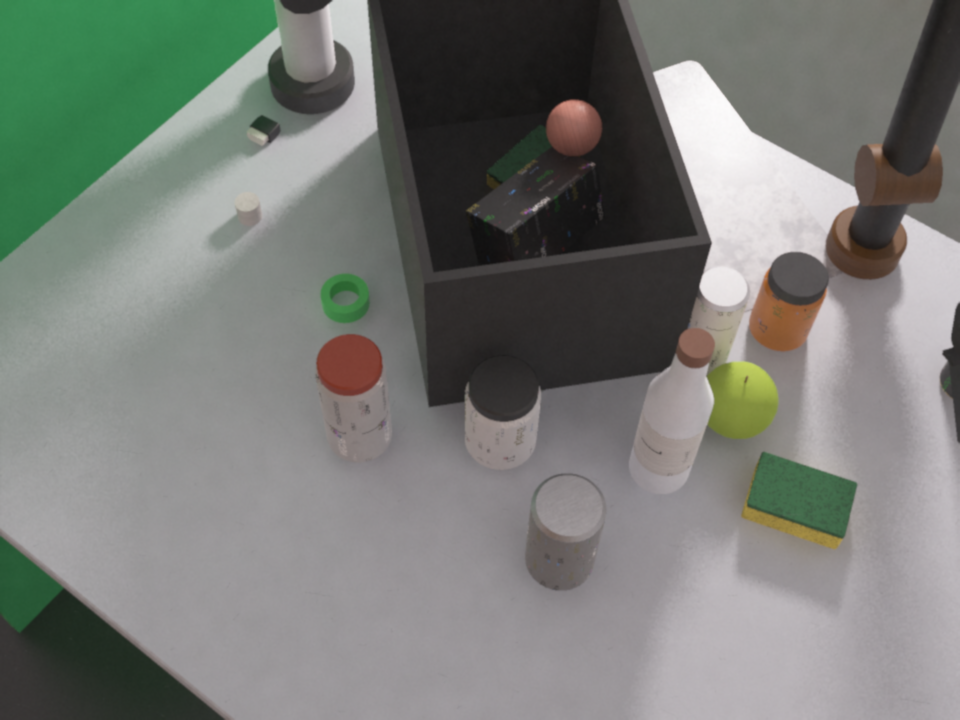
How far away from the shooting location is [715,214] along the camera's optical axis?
1.41 meters

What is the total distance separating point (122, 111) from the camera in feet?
5.00

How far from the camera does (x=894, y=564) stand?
119.1 centimetres

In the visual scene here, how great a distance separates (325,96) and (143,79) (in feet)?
0.81

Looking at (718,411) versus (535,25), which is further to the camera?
(535,25)

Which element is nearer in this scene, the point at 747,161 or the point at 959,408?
the point at 959,408

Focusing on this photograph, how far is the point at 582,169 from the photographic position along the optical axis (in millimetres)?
1277

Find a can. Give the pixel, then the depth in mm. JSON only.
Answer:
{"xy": [564, 531], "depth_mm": 1071}

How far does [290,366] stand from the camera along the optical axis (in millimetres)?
1296

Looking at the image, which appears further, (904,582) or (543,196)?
(543,196)

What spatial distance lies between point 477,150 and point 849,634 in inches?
26.44

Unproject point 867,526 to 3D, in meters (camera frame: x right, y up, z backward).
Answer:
(0.376, -0.161, -1.211)

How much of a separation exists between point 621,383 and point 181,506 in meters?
0.46

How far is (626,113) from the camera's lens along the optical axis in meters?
1.30

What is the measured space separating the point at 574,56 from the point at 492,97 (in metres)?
0.10

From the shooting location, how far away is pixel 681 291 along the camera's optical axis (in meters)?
1.17

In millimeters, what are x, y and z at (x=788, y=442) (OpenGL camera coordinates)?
(311, -83, -1258)

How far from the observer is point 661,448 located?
1149mm

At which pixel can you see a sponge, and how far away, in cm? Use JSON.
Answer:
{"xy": [799, 500], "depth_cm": 118.9}
